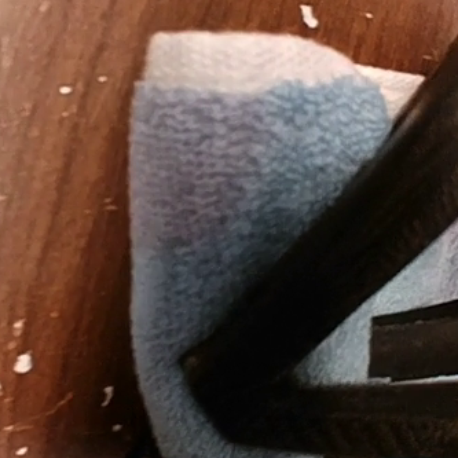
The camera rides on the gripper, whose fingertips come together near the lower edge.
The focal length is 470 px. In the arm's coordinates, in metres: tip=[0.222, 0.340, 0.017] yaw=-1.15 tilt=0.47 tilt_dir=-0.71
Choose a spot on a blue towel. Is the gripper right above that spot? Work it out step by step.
Blue towel: pixel (255, 124)
Spot straight below the gripper: (249, 453)
Offset right in the picture ≈ -0.004 m
Offset up in the picture ≈ 0.070 m
Picture right, in the arm's axes = (cos(yaw), sin(yaw)) = (cos(-1.15), sin(-1.15)) = (0.408, -0.913)
Picture up, in the arm's axes = (-sin(yaw), cos(yaw)) = (0.913, 0.408)
Move = offset right · picture right + offset up · picture up = -0.004 · (0.408, -0.913) + 0.070 · (0.913, 0.408) = (0.062, 0.032) m
Target = tip + move = (0.222, 0.340) + (0.062, 0.032) = (0.284, 0.372) m
Distance to move = √(0.062² + 0.032²) = 0.070 m
Lined up (within 0.02 m)? 0.070 ≥ 0.02, so no
